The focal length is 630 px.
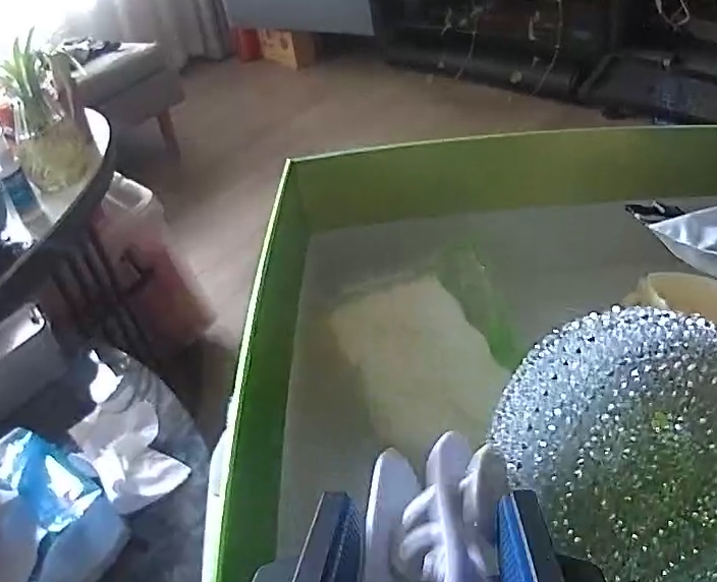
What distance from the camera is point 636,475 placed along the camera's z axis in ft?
0.421

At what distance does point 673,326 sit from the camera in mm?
134

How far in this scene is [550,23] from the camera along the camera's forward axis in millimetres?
1429

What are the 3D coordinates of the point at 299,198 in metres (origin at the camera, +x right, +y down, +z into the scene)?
(-0.023, -0.036, 0.245)

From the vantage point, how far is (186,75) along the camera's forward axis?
2334mm

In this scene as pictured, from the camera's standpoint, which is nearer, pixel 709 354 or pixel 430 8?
pixel 709 354

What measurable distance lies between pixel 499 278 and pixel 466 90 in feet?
5.333

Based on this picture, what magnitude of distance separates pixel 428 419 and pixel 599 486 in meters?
0.064

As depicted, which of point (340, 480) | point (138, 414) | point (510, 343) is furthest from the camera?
point (138, 414)

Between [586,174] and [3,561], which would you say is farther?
[3,561]

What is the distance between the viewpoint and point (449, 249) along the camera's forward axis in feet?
0.789

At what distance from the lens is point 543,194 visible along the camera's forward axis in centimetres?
24.3

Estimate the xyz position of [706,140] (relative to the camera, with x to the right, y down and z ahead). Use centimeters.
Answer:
(13.9, -6.5, 22.4)

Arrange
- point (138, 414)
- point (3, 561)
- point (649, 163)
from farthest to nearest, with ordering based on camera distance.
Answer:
point (138, 414) > point (3, 561) > point (649, 163)

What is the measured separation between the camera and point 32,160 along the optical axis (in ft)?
2.293

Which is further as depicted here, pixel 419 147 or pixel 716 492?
pixel 419 147

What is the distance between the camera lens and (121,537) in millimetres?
420

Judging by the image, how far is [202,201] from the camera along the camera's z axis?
4.948ft

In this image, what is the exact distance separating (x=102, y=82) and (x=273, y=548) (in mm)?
1558

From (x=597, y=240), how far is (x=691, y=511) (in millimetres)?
130

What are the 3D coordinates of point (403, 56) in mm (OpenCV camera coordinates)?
(123, -716, 1826)

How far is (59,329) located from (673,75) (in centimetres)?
136.0

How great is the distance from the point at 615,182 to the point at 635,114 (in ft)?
4.258
